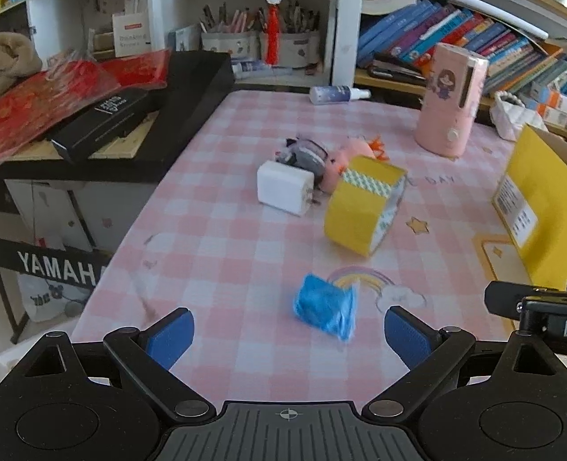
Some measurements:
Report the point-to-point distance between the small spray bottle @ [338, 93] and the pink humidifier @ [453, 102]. distance from the small spray bottle @ [338, 93] to the pink humidifier @ [453, 102] is roughly 9.0 in
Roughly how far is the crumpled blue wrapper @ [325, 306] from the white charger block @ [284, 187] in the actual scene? From the crumpled blue wrapper @ [325, 306] to the white charger block @ [284, 187] it is 5.3 in.
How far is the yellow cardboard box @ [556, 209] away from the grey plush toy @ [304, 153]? The yellow cardboard box @ [556, 209] and the grey plush toy @ [304, 153] sit about 10.6 in from each other.
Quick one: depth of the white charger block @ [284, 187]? The range from the camera to the white charger block @ [284, 187] is 12.8 in.
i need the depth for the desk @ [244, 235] From the viewpoint of this photo, the desk @ [244, 235] is 12.6 in away.
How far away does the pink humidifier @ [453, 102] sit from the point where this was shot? The pink humidifier @ [453, 102] appears at a camera distance of 15.8 in.
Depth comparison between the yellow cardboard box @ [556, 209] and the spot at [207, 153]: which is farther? For the yellow cardboard box @ [556, 209] versus the spot at [207, 153], the deeper object is the spot at [207, 153].
